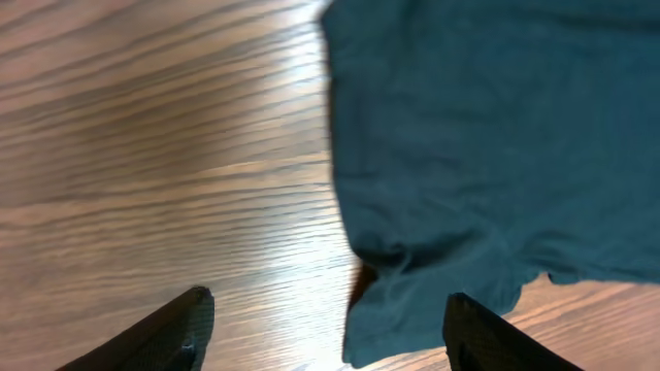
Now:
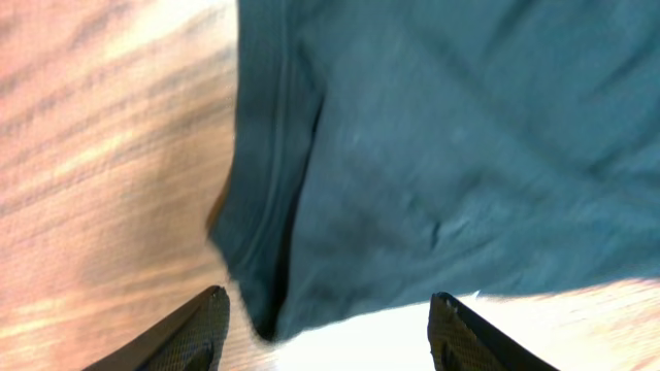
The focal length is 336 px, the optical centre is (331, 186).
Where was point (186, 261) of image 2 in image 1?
[262, 162]
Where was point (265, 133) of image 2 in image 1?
[352, 56]
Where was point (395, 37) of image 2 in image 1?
out of view
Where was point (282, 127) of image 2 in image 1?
[367, 53]
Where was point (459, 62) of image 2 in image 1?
[522, 21]
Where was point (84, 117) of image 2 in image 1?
[195, 13]
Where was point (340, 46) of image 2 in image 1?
out of view
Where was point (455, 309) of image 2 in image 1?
on the gripper
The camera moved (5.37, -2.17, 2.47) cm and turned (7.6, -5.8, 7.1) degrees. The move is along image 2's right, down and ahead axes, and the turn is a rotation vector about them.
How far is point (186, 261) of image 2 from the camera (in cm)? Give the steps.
Match in image 1: (262, 162)
Lens distortion: small
Corrected for the turn = (262, 162) rotated by (-7.6, 5.8, -7.1) degrees = (297, 213)
Shift in x = 297 - 186 = 111 px
Pixels from centre = 297 - 331 = -34 px
Depth = (focal length × move right - pixels from centre × move ahead) / shift = (336 × 5.37 - (-34) × 2.47) / 111 = (1804.32 - (-83.98)) / 111 = 1888.3 / 111 = 17.0 cm
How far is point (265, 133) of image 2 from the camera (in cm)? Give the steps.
Match in image 1: (352, 56)
Lens distortion: small
Corrected for the turn = (352, 56) rotated by (-7.6, 5.8, -7.1) degrees = (372, 100)
Shift in x = 372 - 265 = 107 px
Pixels from centre = 372 - 331 = 41 px
Depth = (focal length × move right - pixels from centre × move ahead) / shift = (336 × 5.37 - 41 × 2.47) / 107 = (1804.32 - 101.27) / 107 = 1703.05 / 107 = 15.9 cm
